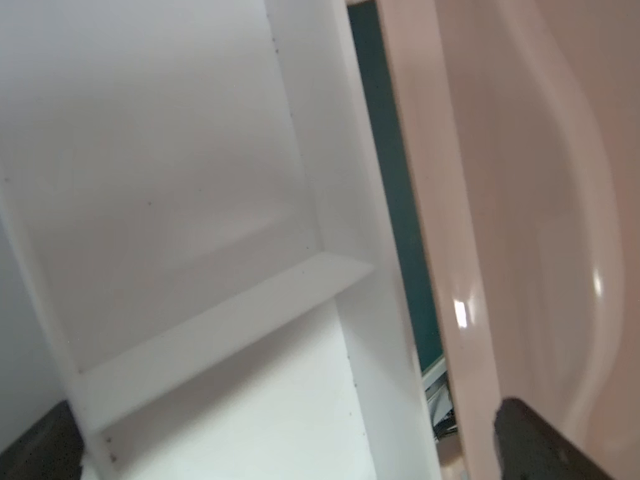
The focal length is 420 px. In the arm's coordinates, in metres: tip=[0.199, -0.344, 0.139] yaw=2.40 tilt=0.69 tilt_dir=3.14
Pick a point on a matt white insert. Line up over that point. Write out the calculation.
Matt white insert: at (147, 88)
Where the gripper would land: (242, 388)
Error right in the image ≈ -0.025 m
Error up in the image ≈ 0.073 m
Image right, in the arm's axes = (cos(yaw), sin(yaw)) = (cos(2.40), sin(2.40)) = (-0.737, 0.675)
Image up, in the arm's axes = (-sin(yaw), cos(yaw)) = (-0.675, -0.737)
Move = error right · image right + error up · image up = -0.025 · (-0.737, 0.675) + 0.073 · (-0.675, -0.737) = (-0.031, -0.071) m
Target = tip + move = (0.199, -0.344) + (-0.031, -0.071) = (0.168, -0.415) m
Length of the move = √((-0.031)² + (-0.071)²) = 0.077 m
Lined up already (within 0.02 m)? 0.077 ≥ 0.02, so no
